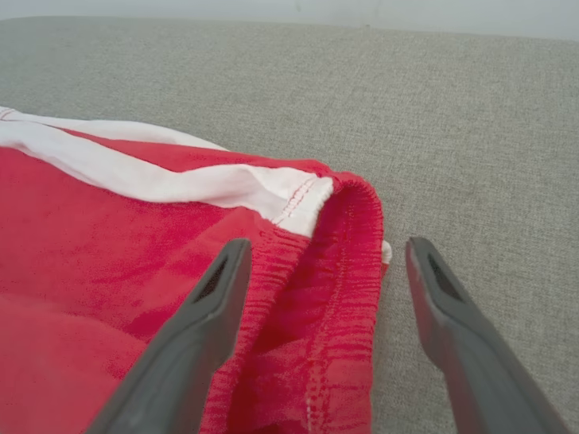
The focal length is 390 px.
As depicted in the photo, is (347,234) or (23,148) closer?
(347,234)

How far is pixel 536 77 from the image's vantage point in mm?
223

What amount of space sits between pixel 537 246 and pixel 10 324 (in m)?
0.22

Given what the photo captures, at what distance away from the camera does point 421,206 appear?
180 mm

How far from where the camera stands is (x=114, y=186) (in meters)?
0.20

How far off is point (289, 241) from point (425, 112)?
13.5 cm

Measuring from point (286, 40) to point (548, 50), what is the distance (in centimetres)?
18.8

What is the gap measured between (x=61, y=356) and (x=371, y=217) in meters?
0.12

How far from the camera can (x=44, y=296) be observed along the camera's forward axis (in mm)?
184

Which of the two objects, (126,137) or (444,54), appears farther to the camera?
(444,54)

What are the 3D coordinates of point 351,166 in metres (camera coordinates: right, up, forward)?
(0.033, 0.026, 0.204)

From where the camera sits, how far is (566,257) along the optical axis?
0.494 ft

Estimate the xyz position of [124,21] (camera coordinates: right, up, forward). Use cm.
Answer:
(-15.6, 18.7, 38.7)

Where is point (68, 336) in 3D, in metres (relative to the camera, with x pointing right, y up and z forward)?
(-0.080, -0.044, 0.153)

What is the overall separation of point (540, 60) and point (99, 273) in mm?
284

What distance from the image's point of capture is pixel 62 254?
19.8 centimetres

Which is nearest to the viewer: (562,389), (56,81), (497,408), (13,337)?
(497,408)

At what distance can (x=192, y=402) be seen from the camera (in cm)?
7.2

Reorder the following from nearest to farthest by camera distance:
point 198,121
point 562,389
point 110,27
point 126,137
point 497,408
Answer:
point 497,408
point 562,389
point 126,137
point 198,121
point 110,27

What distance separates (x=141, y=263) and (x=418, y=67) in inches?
7.98

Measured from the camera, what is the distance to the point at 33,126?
0.755ft

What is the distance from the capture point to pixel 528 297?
0.14 metres

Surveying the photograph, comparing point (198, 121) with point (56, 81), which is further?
point (56, 81)
